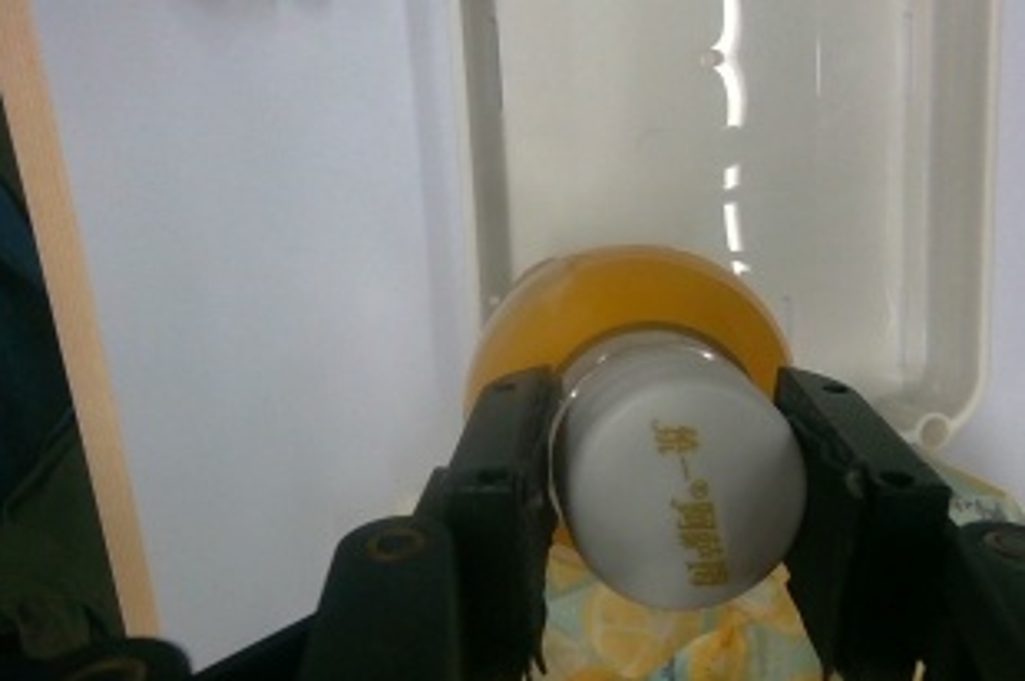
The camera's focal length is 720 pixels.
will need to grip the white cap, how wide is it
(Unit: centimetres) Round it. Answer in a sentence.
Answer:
The real width of the white cap is roughly 3 cm.
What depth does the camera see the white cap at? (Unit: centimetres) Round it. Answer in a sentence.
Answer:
Relative to the camera, the white cap sits at a depth of 9 cm.
